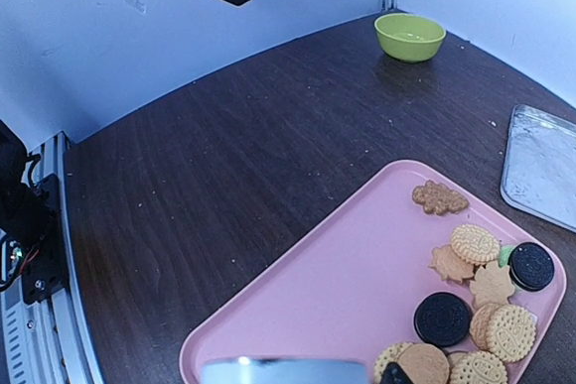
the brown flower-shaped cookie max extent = 50 mm.
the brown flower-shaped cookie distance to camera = 314 mm.
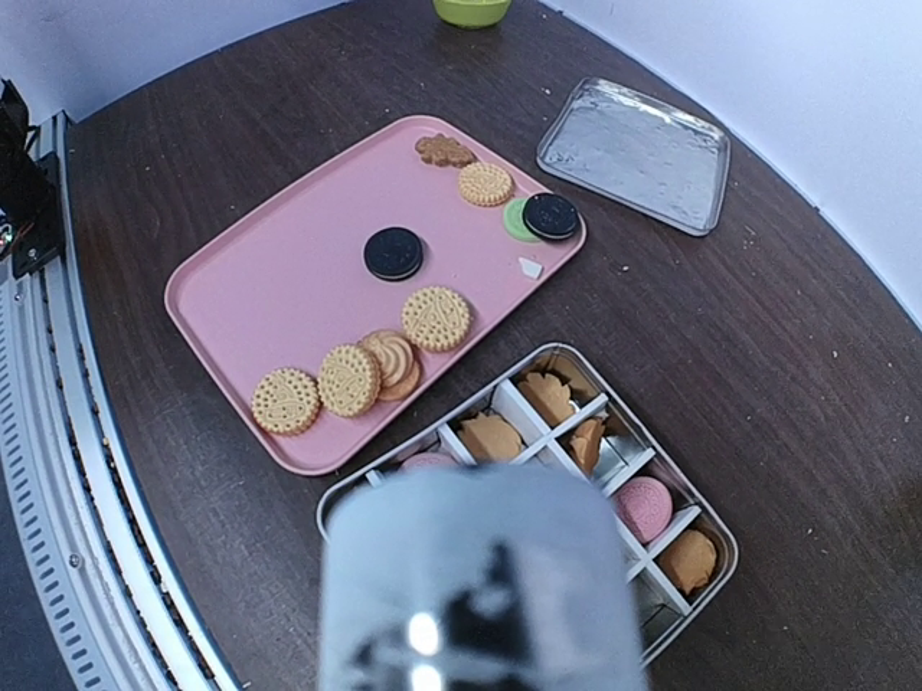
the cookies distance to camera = 336 mm.
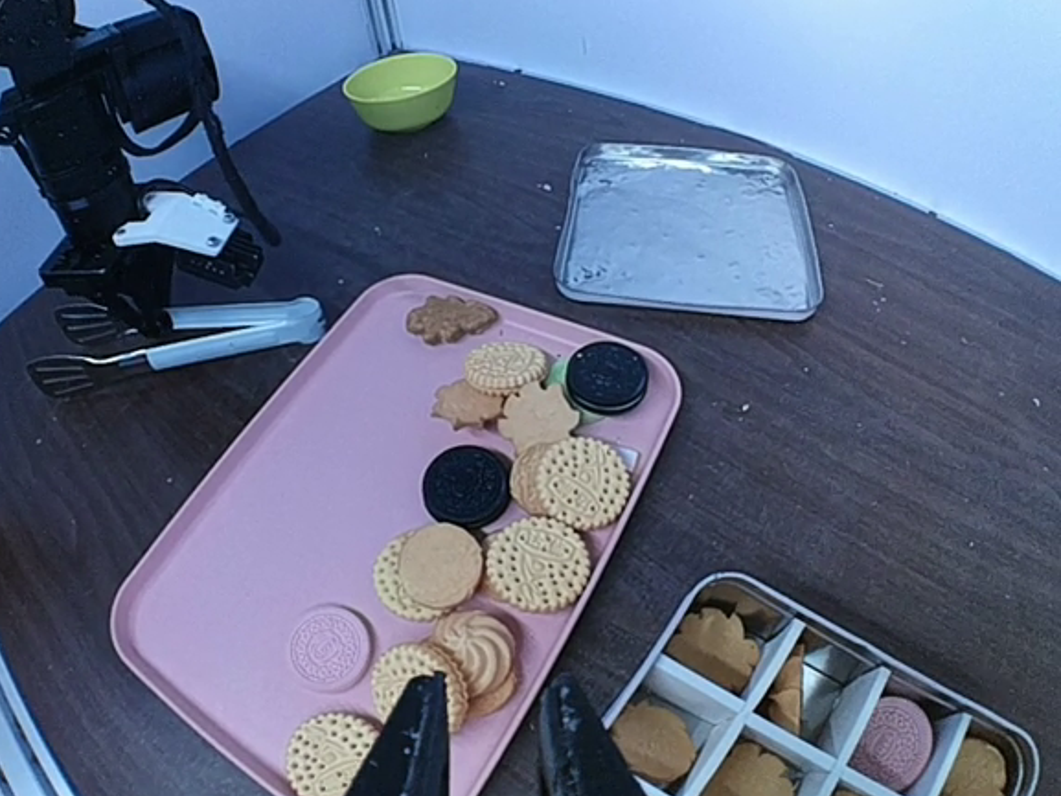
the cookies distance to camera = 277 mm.
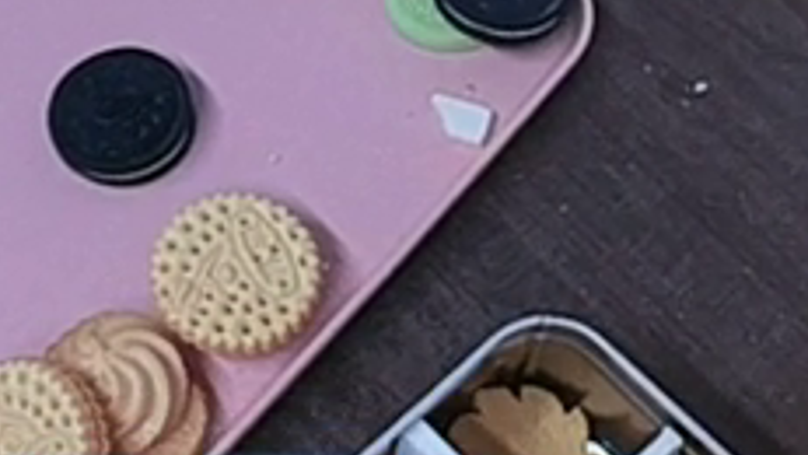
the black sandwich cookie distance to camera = 364 mm.
